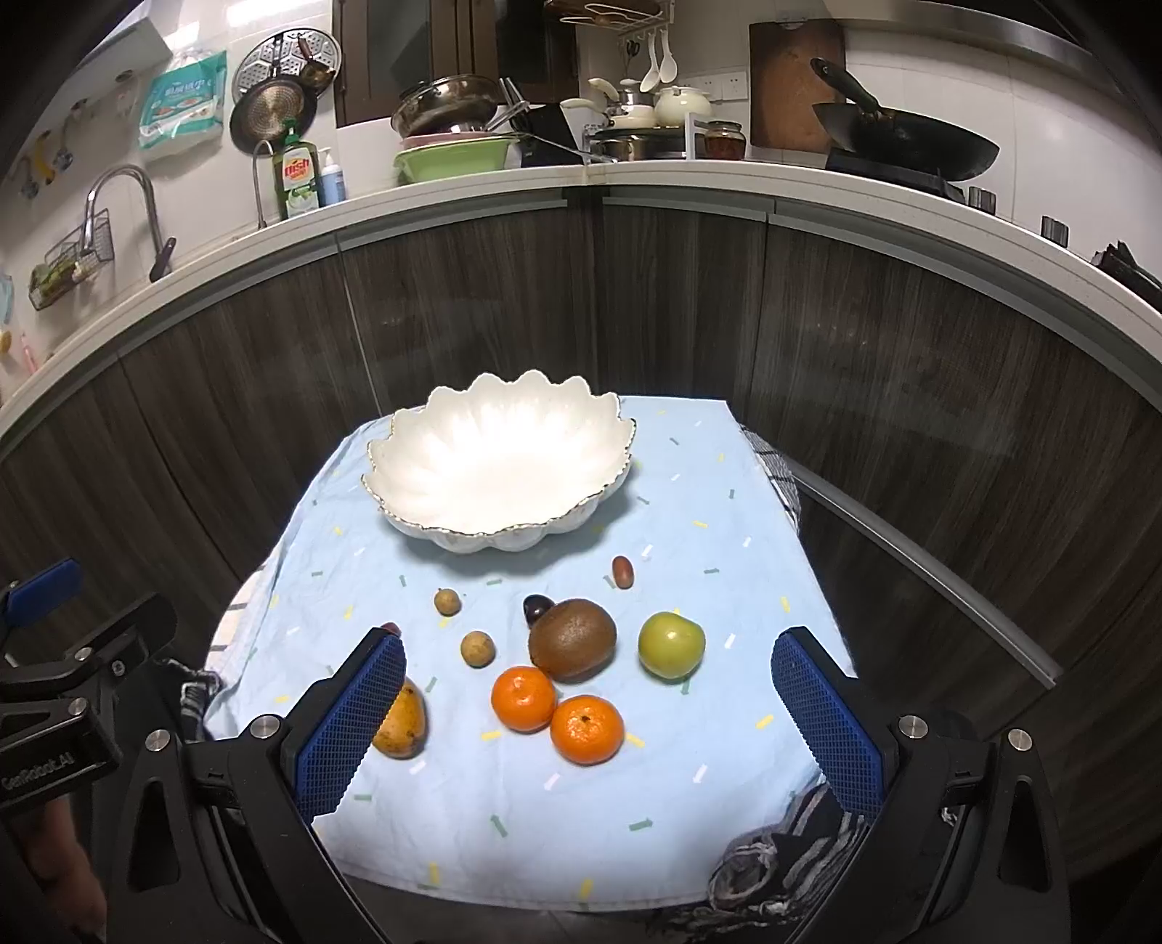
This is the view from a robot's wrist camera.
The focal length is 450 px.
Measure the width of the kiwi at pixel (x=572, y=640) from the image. ~0.063 metres
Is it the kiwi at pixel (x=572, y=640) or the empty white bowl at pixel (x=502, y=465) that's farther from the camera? The empty white bowl
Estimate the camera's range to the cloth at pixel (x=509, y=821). ~0.226 metres
